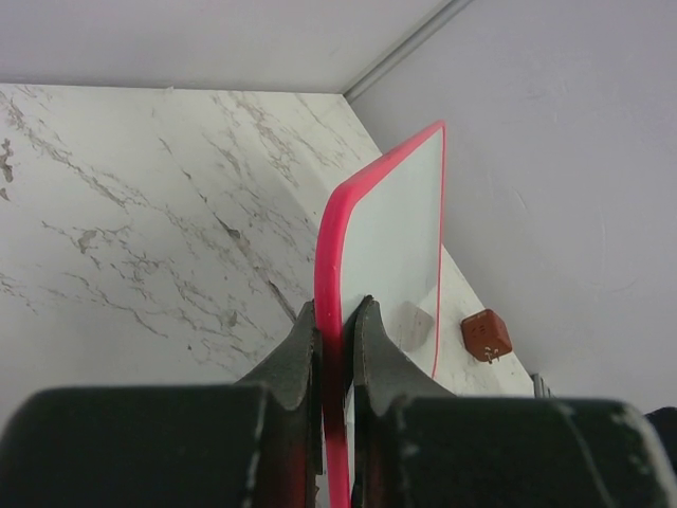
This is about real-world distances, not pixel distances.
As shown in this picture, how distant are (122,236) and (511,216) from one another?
28.65 inches

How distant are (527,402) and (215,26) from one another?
40.6 cm

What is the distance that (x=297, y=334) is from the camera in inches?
4.18

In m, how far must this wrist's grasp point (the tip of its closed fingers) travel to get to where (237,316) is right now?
0.19

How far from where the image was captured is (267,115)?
1.682ft

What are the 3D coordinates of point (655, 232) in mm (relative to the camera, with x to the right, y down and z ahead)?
(560, -42, 740)

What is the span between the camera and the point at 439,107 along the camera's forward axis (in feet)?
2.60

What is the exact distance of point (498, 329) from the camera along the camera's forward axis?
2.069 ft

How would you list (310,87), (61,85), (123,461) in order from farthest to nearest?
(310,87), (61,85), (123,461)

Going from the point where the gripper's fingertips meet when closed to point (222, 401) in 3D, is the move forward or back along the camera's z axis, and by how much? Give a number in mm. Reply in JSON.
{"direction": "back", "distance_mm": 116}

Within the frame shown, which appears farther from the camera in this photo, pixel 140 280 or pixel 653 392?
pixel 653 392

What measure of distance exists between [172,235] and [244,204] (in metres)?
0.10

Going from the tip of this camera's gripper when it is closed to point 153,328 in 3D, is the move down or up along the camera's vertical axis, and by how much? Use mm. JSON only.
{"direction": "down", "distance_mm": 27}

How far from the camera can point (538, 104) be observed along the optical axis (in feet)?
2.40

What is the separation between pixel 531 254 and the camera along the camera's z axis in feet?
2.73

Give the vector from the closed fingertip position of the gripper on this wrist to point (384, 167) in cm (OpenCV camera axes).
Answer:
(1.7, -5.2, 0.8)

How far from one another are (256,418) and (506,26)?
0.84 metres

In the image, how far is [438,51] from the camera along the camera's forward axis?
29.80 inches

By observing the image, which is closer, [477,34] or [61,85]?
[61,85]

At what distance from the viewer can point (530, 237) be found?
32.30 inches

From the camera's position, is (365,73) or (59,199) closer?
(59,199)

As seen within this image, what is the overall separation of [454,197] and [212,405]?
33.57 inches

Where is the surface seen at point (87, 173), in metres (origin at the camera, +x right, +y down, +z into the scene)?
(-0.173, -0.056, 0.276)

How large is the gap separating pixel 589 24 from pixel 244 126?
59.7 cm

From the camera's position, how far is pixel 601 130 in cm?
71.4

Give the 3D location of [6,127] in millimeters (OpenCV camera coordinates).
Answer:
(-204, -77, 247)

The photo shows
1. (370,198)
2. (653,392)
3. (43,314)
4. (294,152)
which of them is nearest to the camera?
(370,198)
